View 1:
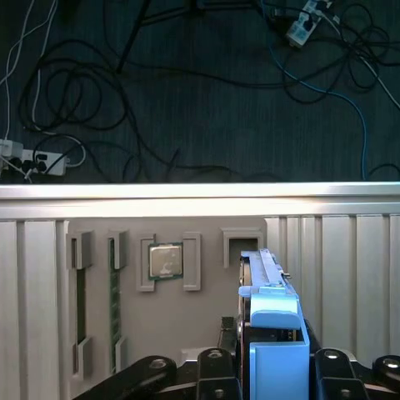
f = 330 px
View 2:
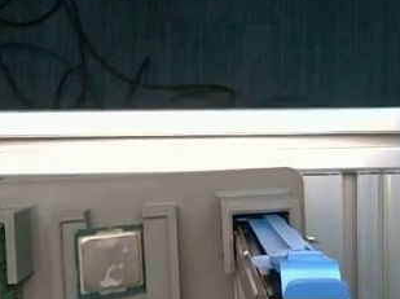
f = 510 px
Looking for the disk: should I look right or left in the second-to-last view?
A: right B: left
A

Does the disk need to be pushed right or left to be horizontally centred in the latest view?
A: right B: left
B

